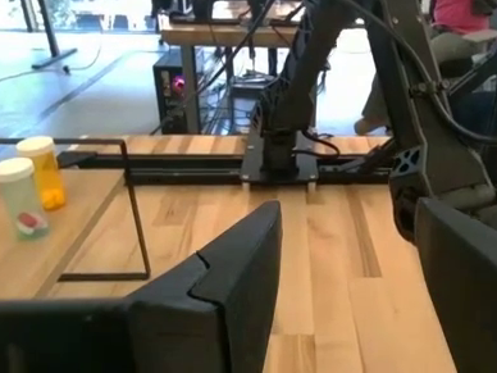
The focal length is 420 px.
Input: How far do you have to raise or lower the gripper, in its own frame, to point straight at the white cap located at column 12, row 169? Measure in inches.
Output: Down: 2.6 inches.
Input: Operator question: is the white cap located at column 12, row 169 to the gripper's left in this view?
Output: Yes.
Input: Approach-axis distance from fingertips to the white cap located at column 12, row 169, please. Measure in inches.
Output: 7.3 inches.
